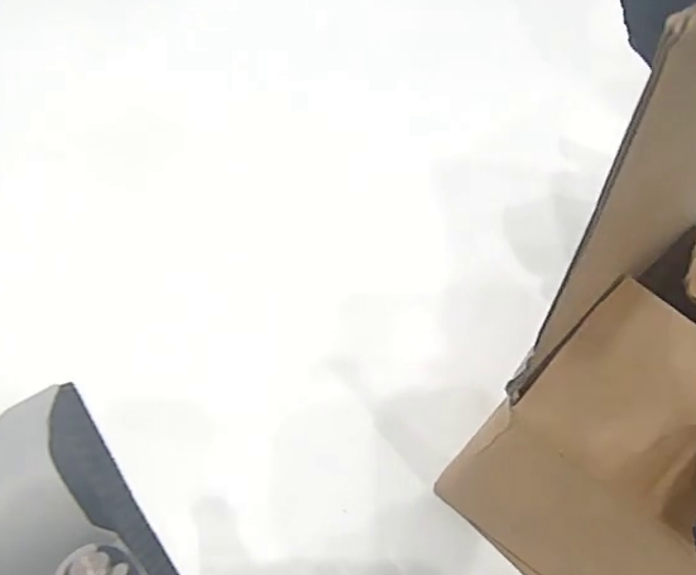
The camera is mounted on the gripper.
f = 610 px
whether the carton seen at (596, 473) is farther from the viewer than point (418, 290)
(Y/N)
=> N
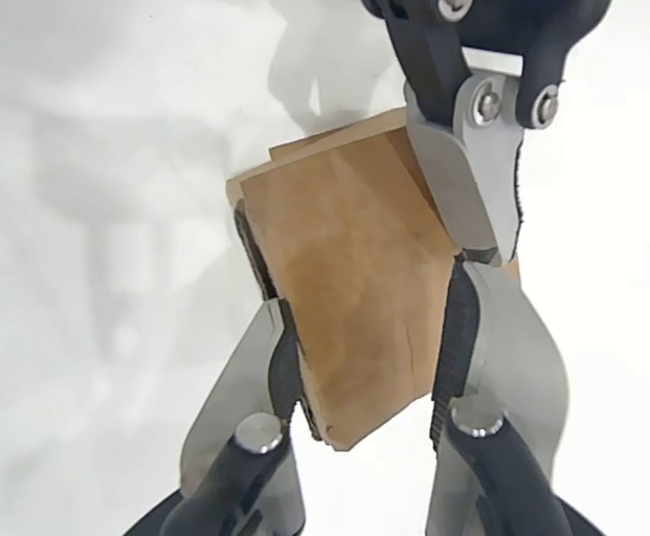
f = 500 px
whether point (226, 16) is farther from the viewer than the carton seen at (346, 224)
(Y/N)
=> Y
